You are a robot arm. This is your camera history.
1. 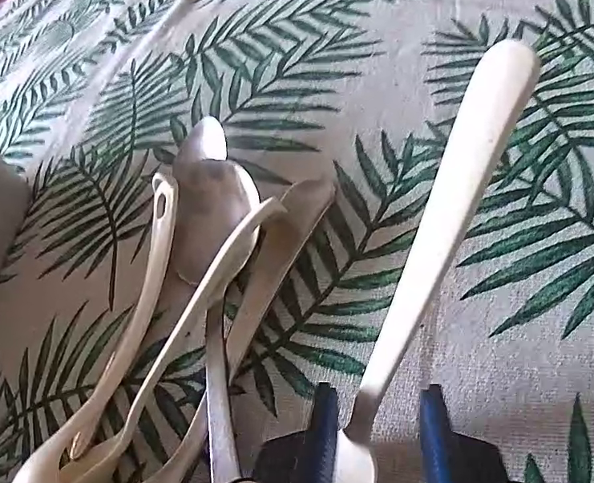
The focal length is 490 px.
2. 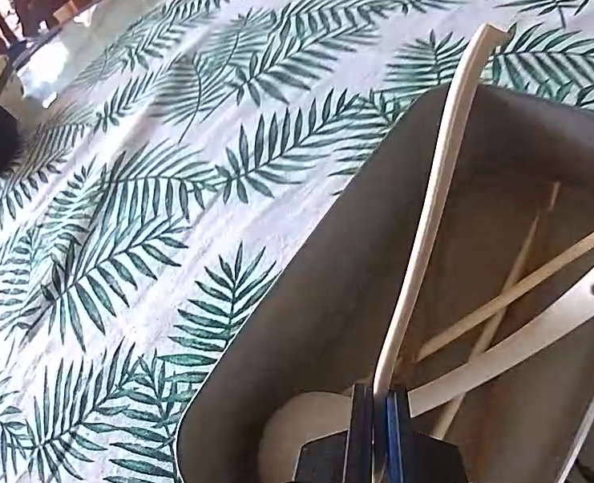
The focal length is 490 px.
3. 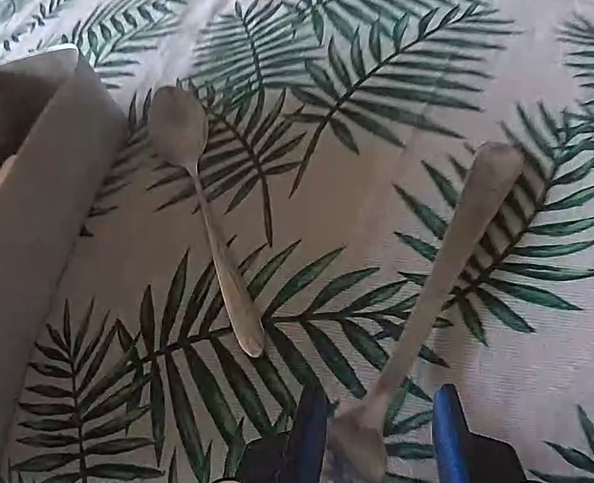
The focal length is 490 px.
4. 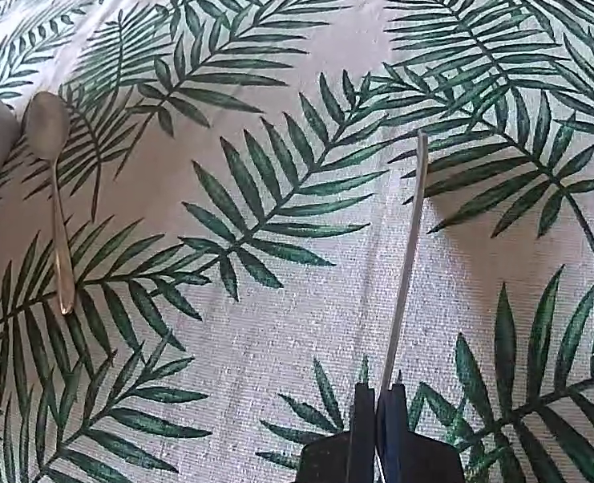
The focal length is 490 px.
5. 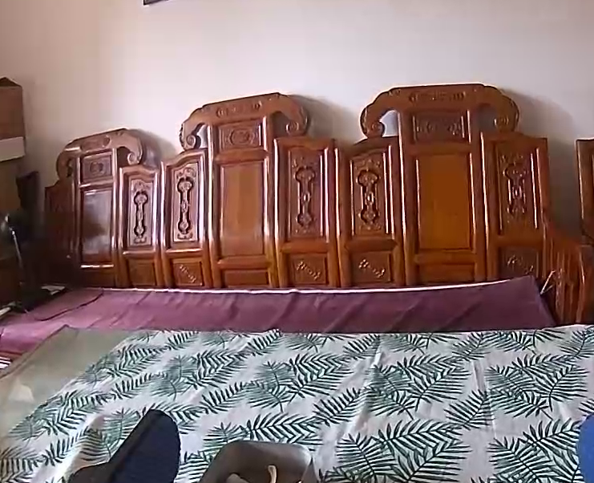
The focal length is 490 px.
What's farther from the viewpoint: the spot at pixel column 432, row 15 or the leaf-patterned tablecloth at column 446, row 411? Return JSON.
{"result": "spot at pixel column 432, row 15"}
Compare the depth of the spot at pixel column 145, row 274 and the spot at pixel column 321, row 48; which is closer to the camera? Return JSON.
{"result": "spot at pixel column 321, row 48"}
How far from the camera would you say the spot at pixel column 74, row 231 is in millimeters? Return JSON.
{"result_mm": 2078}
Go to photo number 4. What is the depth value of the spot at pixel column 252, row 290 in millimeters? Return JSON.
{"result_mm": 169}
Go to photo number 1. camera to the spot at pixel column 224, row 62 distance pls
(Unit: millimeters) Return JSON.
{"result_mm": 261}
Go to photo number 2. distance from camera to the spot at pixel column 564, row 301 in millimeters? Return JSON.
{"result_mm": 171}
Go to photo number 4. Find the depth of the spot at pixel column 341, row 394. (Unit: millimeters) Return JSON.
{"result_mm": 143}
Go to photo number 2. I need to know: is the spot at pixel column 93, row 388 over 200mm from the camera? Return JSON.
{"result": true}
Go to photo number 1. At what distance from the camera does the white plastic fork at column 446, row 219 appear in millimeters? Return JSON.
{"result_mm": 104}
